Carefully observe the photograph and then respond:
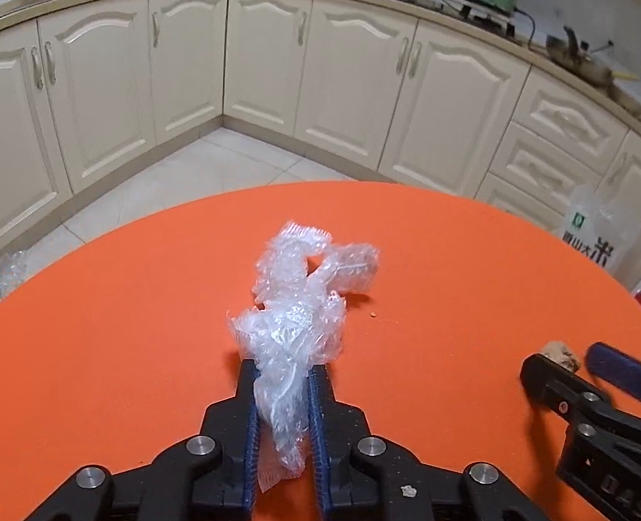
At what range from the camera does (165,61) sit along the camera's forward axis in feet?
4.058

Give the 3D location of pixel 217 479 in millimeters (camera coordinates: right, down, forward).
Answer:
(-22, 50, 75)

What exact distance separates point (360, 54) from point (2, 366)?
129.1cm

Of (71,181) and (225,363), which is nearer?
(225,363)

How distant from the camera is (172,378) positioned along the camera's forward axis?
16.4 centimetres

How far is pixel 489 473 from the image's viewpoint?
0.073 m

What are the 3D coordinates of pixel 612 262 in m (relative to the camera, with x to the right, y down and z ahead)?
(0.955, -0.009, 0.978)

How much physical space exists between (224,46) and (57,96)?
715mm

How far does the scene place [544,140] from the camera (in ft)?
3.301

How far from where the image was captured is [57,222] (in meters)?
1.126

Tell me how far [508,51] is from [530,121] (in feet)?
0.741

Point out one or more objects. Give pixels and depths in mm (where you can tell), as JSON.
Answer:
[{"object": "round orange table", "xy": [102, 341], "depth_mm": 169}, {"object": "crumpled clear plastic wrap", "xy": [301, 317]}]

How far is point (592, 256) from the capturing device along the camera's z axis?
3.343 ft

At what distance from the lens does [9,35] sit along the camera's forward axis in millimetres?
639

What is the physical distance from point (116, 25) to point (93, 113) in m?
0.320

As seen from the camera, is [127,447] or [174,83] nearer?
[127,447]

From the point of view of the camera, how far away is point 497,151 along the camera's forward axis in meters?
1.114

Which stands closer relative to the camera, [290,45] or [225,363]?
[225,363]
